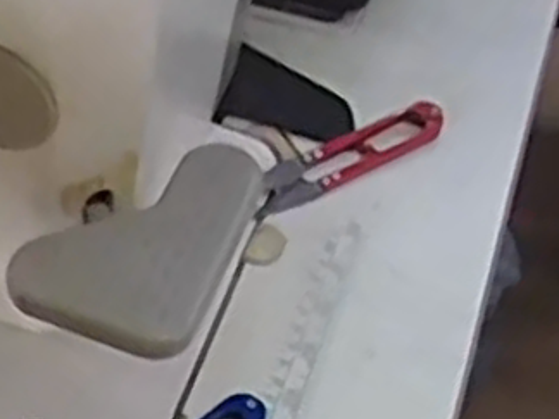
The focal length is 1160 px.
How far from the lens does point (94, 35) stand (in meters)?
0.380

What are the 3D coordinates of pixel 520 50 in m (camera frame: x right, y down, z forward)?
(0.126, -0.083, 0.619)

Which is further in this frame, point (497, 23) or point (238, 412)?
point (497, 23)

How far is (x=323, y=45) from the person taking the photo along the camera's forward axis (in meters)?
0.631

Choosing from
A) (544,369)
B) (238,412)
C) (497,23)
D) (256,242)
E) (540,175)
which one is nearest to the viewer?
(238,412)

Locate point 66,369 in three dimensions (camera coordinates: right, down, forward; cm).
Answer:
(-8.9, 6.7, 48.0)

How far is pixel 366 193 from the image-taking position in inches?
22.10

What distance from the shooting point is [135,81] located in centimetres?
40.5

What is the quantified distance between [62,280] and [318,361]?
14.2 cm

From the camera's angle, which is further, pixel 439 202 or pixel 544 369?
pixel 544 369

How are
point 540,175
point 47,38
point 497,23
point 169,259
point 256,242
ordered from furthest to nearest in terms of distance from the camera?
1. point 540,175
2. point 497,23
3. point 256,242
4. point 169,259
5. point 47,38

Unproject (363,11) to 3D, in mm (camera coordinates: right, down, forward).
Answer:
(45, -108, 640)

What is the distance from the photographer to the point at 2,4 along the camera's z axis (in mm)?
367

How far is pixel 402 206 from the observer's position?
56.3cm

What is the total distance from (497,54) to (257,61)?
12.7 centimetres

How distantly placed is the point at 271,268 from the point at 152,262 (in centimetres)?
11.8

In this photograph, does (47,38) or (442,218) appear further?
(442,218)

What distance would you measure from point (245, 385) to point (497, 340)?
0.777m

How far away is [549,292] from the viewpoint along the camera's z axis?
1.295 metres

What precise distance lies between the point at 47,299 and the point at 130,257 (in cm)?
3.4

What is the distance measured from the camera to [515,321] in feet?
4.051

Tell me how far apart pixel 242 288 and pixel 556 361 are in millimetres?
799

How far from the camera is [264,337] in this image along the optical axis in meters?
0.503
